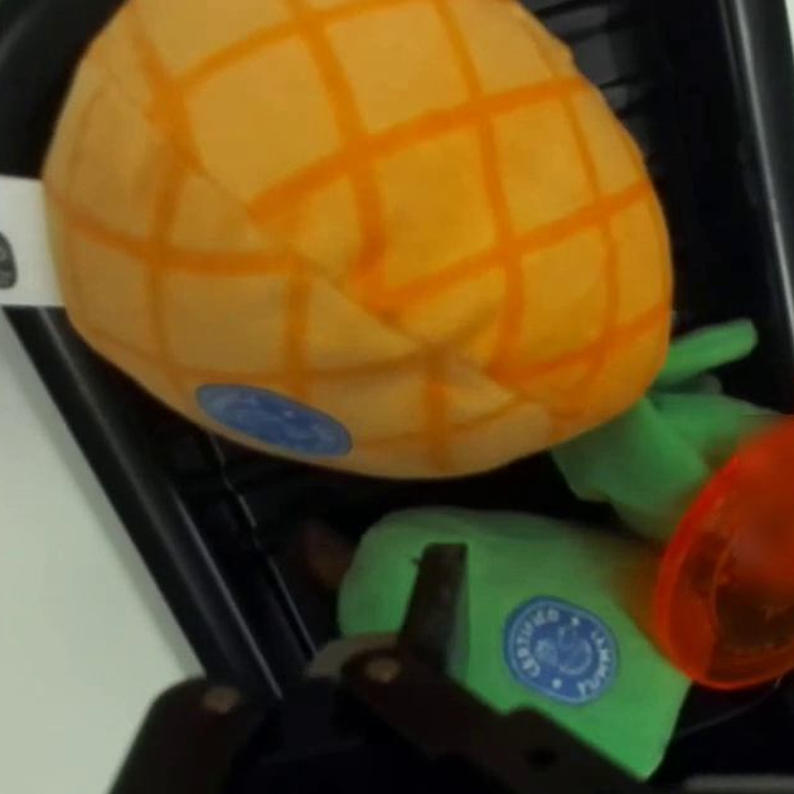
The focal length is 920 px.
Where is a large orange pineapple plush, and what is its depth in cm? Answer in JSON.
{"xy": [358, 218], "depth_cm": 10.9}
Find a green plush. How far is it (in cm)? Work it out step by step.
Location: (560, 659)
Edges: (368, 531), (689, 684)
Span in the image = sqrt((689 - 368)**2 + (684 - 531)**2) = 356 px
Real span ~ 7.4 cm
Depth = focal length * real span / span in the image = 920 * 7.4 / 356 = 19.1 cm
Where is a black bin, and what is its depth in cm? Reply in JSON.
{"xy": [688, 61], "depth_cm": 17.8}
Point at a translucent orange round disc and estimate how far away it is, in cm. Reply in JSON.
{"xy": [789, 537], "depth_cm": 18.8}
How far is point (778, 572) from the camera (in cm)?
19.1
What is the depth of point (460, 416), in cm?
12.9
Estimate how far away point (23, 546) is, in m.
0.206
